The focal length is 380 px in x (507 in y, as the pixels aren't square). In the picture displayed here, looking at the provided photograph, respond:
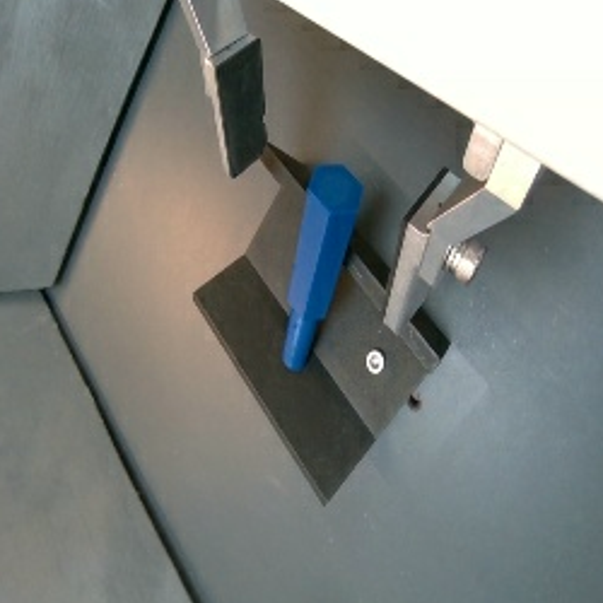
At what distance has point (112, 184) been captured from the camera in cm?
31.1

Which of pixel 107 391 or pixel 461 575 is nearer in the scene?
pixel 461 575

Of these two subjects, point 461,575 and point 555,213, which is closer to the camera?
point 555,213

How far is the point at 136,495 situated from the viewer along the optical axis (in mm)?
298

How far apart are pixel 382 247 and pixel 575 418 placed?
11.2cm

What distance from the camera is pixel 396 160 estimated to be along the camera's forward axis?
0.21 metres

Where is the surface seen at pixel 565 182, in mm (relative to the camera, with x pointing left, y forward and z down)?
(-123, 177, -42)

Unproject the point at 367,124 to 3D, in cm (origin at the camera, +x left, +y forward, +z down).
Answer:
(-3.8, 21.7, -7.7)

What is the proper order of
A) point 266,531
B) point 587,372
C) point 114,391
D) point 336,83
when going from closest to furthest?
point 587,372, point 336,83, point 266,531, point 114,391

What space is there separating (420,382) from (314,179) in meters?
0.11

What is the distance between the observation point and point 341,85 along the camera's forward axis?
22.3 centimetres

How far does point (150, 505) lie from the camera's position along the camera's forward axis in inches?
11.92

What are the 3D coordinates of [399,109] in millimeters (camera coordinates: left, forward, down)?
(-54, 209, -80)

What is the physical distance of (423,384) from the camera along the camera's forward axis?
20.8 cm

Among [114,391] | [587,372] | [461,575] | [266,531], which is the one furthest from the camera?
[114,391]

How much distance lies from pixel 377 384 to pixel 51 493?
26.3 cm

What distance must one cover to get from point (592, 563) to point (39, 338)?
410 mm

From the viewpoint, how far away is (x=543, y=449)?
0.18 metres

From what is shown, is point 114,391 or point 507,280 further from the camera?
point 114,391

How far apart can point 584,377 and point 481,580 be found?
0.09m

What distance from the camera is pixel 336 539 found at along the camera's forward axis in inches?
9.16

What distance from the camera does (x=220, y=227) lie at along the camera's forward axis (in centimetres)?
26.4

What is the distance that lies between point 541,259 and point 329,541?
0.557 ft
